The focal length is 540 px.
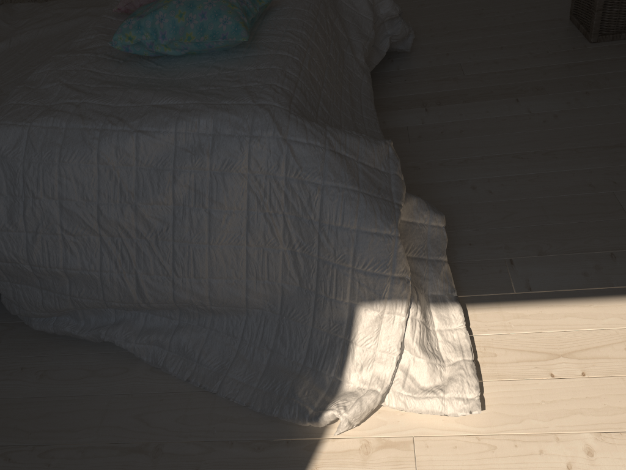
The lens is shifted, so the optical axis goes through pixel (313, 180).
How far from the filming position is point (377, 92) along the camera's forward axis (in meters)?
2.14

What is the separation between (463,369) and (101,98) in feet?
3.17

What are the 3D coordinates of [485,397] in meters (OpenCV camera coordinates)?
(0.34, 0.43, 1.08)

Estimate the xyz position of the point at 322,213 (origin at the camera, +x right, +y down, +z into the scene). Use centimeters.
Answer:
(2, 7, 109)

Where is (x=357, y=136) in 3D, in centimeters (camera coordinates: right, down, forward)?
(10, -10, 118)

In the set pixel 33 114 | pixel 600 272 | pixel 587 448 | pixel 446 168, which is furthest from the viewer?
pixel 446 168

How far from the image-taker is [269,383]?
3.81 feet

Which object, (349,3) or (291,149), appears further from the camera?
(349,3)

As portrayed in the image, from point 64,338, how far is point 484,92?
5.27 ft

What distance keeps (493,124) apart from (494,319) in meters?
0.82

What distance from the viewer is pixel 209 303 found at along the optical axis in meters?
1.21

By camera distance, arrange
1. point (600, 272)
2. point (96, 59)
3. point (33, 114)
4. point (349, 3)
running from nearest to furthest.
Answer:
point (33, 114) < point (600, 272) < point (96, 59) < point (349, 3)

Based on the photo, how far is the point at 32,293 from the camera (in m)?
1.26

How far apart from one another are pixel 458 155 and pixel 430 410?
2.96 ft

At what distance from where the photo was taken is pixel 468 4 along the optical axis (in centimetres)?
272

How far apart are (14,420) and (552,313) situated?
1.23 m

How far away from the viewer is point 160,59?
4.77 feet

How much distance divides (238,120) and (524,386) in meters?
0.79

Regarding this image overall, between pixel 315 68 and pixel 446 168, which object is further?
pixel 446 168

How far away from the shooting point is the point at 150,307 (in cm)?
123

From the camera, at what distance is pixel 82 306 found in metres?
1.25

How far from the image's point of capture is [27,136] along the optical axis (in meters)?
1.16
